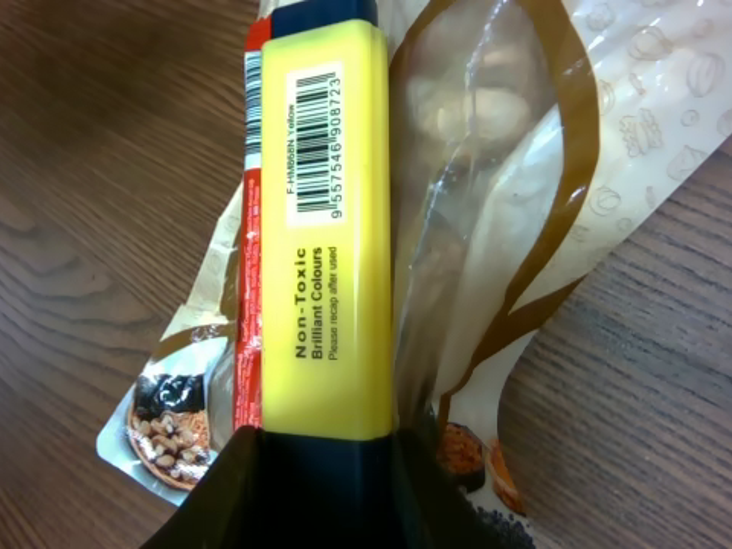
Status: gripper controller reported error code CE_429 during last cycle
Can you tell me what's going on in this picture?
Dark gripper fingers at the bottom edge are by a yellow highlighter with dark ends, which lies over a partly clear snack packet on a brown wood-grain table.
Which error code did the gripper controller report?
CE_429
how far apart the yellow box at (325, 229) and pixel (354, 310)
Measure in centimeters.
roughly 1.6cm
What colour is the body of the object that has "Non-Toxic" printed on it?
Yellow
